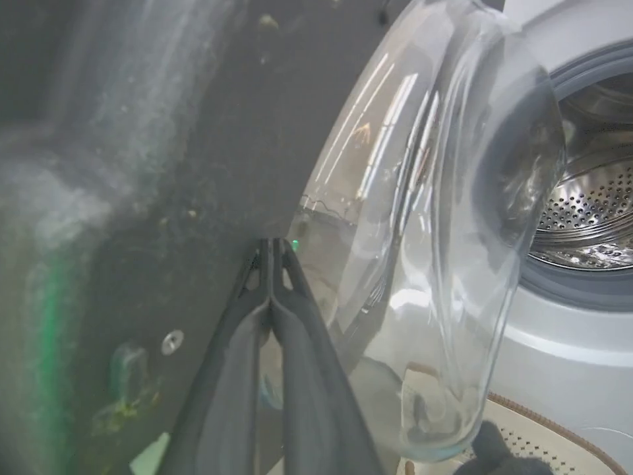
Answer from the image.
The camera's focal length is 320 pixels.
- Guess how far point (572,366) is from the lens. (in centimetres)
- 51.8 cm
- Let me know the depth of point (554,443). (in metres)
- 0.519 m
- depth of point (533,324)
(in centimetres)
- 52.7 cm
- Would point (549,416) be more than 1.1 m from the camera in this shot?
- nope
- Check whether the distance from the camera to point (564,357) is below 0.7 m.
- yep
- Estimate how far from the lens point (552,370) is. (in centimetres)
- 53.2 cm
